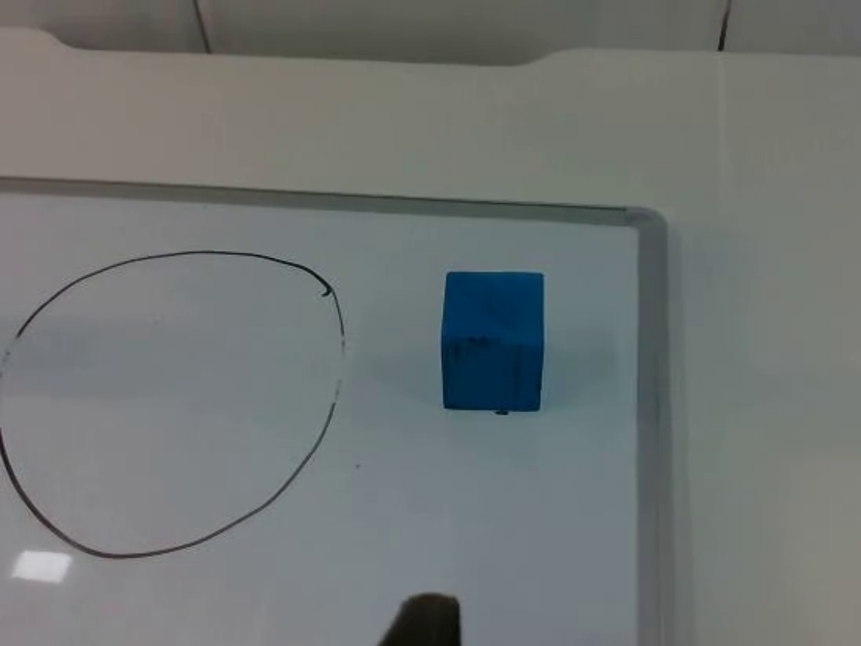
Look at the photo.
- the blue cube seen at (494, 338) end-to-end length: 6.9 centimeters
- the blue cube seen at (494, 338) width estimate: 4.8 centimeters
- the blue cube seen at (494, 338) depth from viewpoint: 44.6 centimeters
